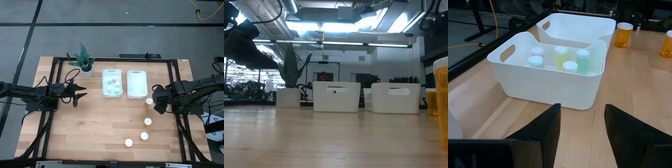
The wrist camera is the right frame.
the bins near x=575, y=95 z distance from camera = 0.244 m
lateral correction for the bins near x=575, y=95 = Left: 0.001 m
